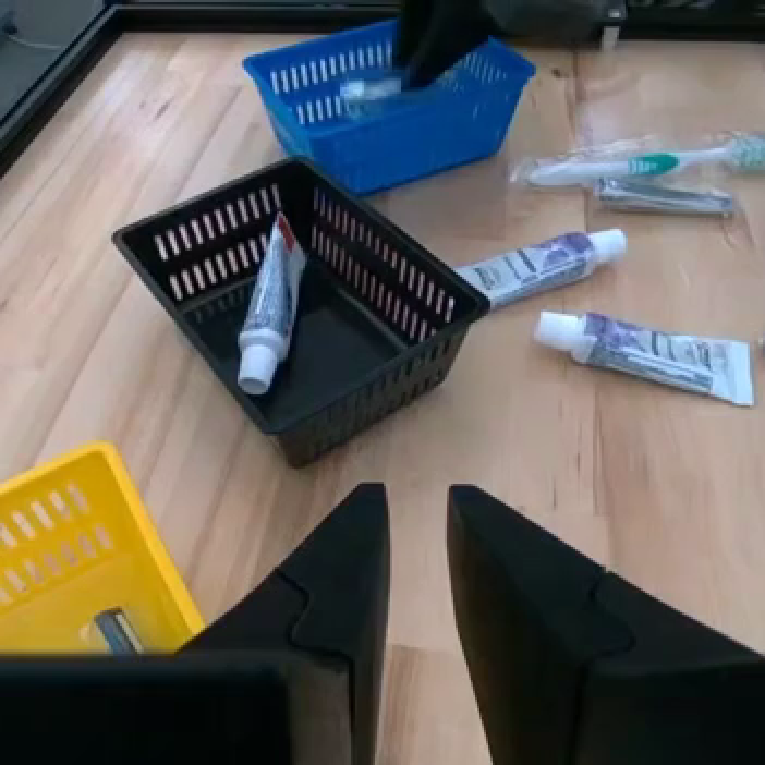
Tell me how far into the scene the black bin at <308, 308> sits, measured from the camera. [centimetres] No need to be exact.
38 centimetres
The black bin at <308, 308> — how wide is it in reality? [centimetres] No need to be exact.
11 centimetres
